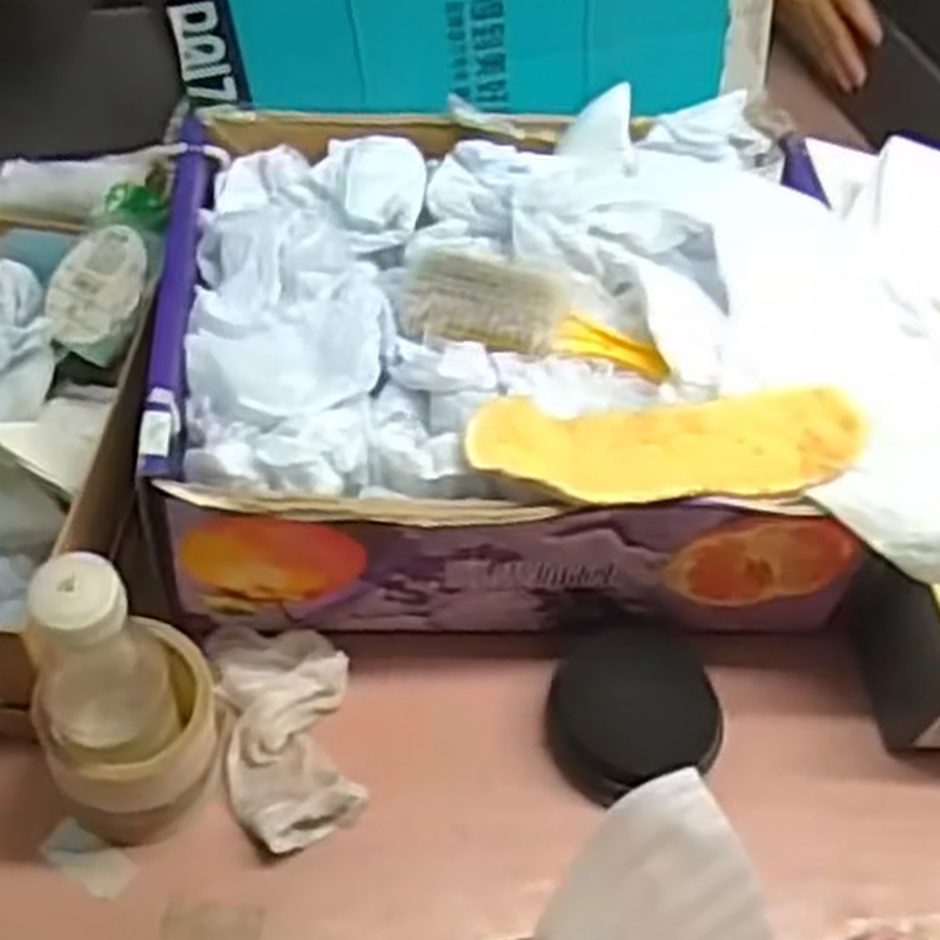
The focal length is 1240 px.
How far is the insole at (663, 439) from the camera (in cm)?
63.4
